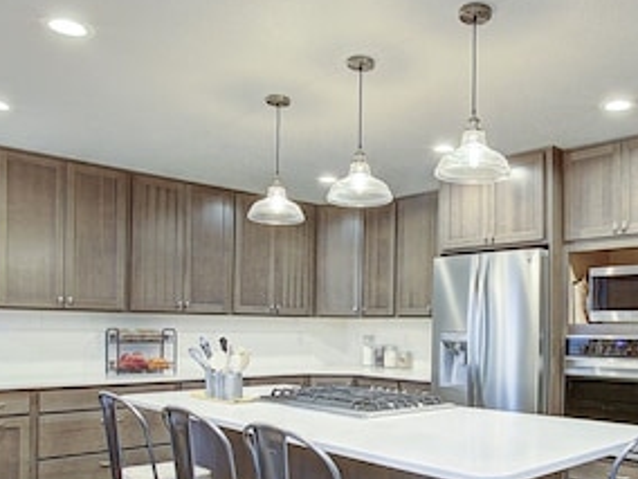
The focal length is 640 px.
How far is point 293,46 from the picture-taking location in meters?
2.91

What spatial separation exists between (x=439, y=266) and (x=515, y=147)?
0.98 meters

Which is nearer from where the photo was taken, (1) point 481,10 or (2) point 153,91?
(1) point 481,10

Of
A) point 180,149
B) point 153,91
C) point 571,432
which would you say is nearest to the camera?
point 571,432

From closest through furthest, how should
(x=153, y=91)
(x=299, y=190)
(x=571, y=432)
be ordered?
(x=571, y=432)
(x=153, y=91)
(x=299, y=190)

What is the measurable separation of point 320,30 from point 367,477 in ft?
5.80

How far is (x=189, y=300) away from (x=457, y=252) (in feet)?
7.35

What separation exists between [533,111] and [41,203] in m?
3.41

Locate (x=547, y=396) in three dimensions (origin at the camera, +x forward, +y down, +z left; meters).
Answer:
(3.72, 0.97, -1.42)

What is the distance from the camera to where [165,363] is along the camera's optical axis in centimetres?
547

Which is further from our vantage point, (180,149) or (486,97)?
(180,149)

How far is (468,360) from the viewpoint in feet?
13.5

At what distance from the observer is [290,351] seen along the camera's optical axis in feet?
20.6

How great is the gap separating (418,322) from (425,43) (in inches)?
136

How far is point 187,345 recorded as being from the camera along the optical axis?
18.8 ft

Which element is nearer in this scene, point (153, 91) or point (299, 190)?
point (153, 91)

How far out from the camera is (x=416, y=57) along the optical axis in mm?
2893

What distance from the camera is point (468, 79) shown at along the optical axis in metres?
3.10

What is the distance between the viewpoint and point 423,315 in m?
5.38

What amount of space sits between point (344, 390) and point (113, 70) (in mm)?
1852

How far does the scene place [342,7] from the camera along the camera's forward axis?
2.54 metres

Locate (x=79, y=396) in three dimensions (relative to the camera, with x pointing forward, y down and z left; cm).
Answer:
(467, 110, 159)

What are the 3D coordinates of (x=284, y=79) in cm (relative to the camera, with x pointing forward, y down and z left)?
(329, -74, 13)
